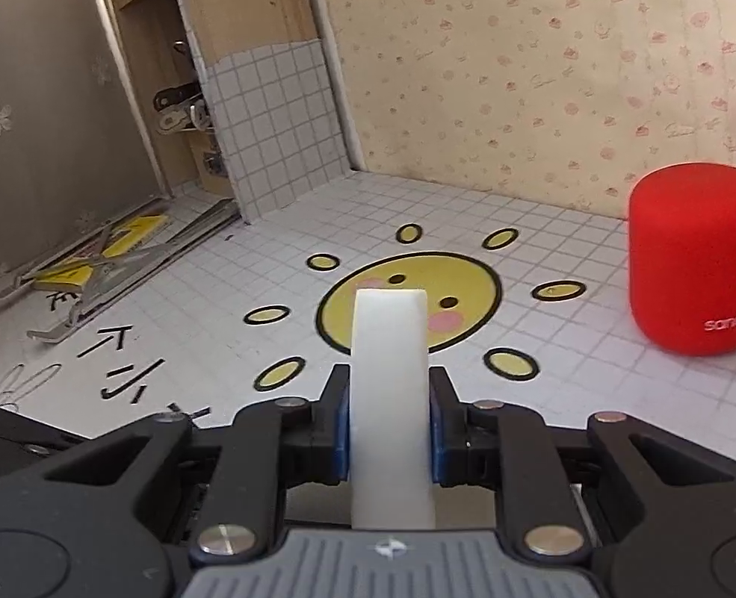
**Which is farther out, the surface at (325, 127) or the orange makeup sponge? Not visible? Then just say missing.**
missing

